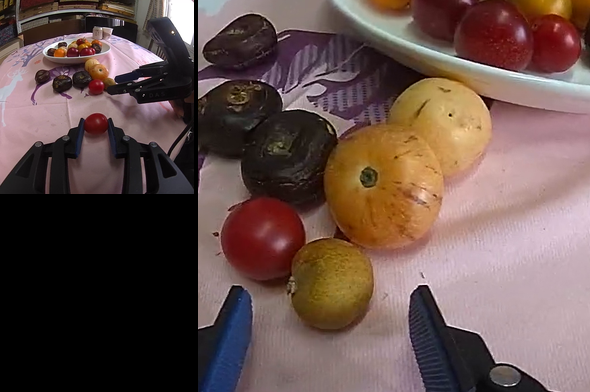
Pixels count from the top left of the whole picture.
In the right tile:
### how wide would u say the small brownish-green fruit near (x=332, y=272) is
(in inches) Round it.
Looks like 1 in.

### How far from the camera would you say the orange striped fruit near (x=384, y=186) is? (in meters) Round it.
The camera is 0.13 m from the orange striped fruit near (x=384, y=186).

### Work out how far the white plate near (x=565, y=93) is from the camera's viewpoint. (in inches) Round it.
Roughly 6 in from the viewpoint.

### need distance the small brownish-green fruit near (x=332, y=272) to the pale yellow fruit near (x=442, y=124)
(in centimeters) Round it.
I'd say 7 cm.

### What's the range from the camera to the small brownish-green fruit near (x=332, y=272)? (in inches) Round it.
5 in.

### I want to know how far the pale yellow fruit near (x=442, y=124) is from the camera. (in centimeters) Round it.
About 15 cm.

